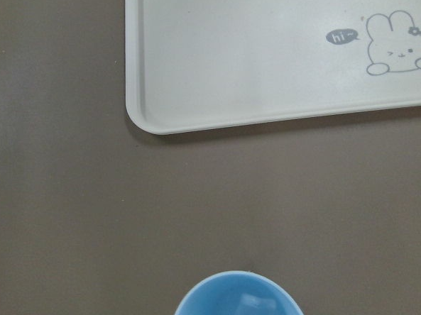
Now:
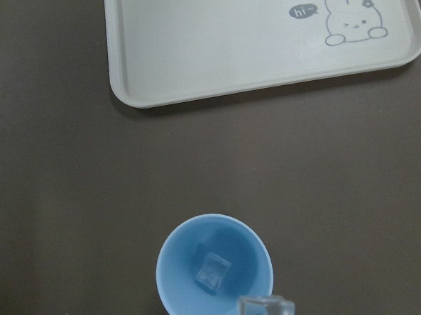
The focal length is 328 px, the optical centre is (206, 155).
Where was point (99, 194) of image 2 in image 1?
[105, 229]
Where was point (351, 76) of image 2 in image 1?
[396, 111]
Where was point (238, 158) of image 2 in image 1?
[265, 197]
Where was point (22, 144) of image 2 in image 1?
[25, 167]
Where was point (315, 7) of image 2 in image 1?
[355, 33]
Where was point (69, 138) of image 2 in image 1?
[77, 164]
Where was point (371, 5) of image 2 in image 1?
[418, 33]
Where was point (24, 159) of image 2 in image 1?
[26, 185]
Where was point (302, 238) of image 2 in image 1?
[339, 295]
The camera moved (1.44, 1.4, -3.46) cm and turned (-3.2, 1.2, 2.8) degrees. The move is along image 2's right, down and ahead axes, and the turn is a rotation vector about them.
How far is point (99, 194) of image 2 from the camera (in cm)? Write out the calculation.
Match in image 1: (105, 229)
Lens distortion: small
Without the rotation = (105, 229) rotated by (3.2, -1.2, -2.8) degrees = (102, 215)
Parallax in y = 215 - 194 = 21 px
Pixels from centre = 215 - 155 = 60 px
Depth = (focal length * move down - pixels from centre * move ahead) / parallax = (328 * 1.4 - 60 * (-3.46)) / 21 = (459.2 - (-207.6)) / 21 = 666.8 / 21 = 31.8 cm
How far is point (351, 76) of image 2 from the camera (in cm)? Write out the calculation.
Match in image 1: (396, 111)
Lens distortion: small
Without the rotation = (396, 111) rotated by (3.2, -1.2, -2.8) degrees = (386, 84)
Parallax in x = 386 - 351 = 35 px
Pixels from centre = 386 - 206 = 180 px
Depth = (focal length * move right - pixels from centre * move ahead) / parallax = (328 * 1.44 - 180 * (-3.46)) / 35 = (472.32 - (-622.8)) / 35 = 1095.12 / 35 = 31.3 cm
